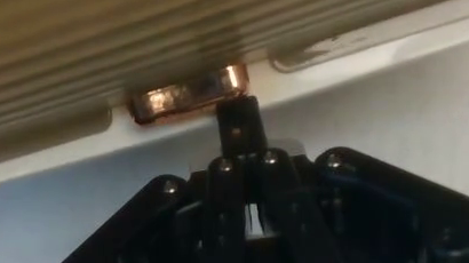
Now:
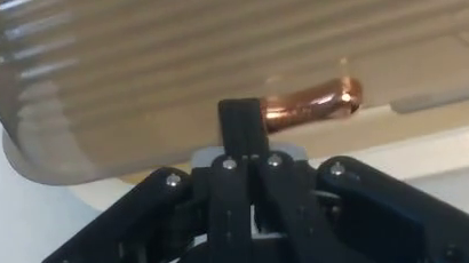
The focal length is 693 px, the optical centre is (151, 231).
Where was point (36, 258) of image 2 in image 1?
out of view
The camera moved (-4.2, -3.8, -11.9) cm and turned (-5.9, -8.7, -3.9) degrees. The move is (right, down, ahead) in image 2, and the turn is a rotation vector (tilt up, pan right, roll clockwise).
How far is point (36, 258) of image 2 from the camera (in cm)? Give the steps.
Match in image 1: out of view, so can't triangulate
Depth: about 61.3 cm
